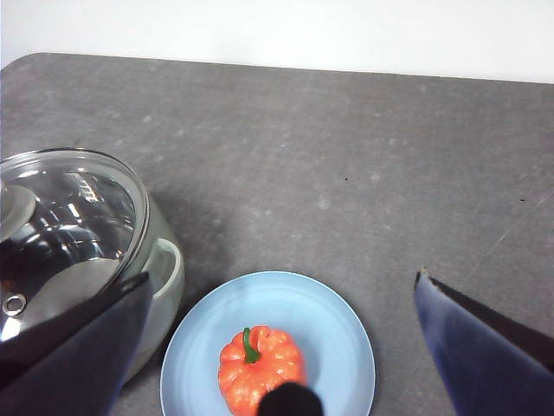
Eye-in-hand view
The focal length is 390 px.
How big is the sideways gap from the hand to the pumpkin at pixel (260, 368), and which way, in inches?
Lining my fingers up with the pumpkin at pixel (260, 368) takes a sideways move of 0.8 inches left.
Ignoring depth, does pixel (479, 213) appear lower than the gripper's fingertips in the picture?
No.
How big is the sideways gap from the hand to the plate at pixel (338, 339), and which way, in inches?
Lining my fingers up with the plate at pixel (338, 339) takes a sideways move of 2.2 inches right.
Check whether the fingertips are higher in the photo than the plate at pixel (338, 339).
Yes.
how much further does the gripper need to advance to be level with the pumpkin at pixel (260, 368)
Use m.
Measured along the approach axis, the fingertips are short of the pumpkin at pixel (260, 368) by 0.146 metres.
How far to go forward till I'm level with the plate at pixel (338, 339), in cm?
Along the gripper's pointing direction, the plate at pixel (338, 339) lies ahead of the fingertips by 20.8 centimetres.
